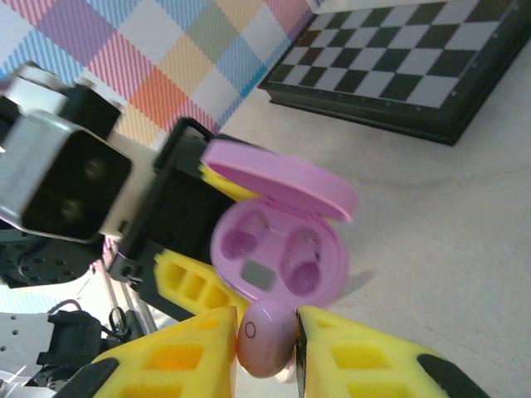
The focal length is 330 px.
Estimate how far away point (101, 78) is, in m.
0.588
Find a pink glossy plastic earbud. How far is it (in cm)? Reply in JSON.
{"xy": [267, 340], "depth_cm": 8.3}
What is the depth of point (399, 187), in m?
0.375
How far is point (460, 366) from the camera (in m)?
0.264
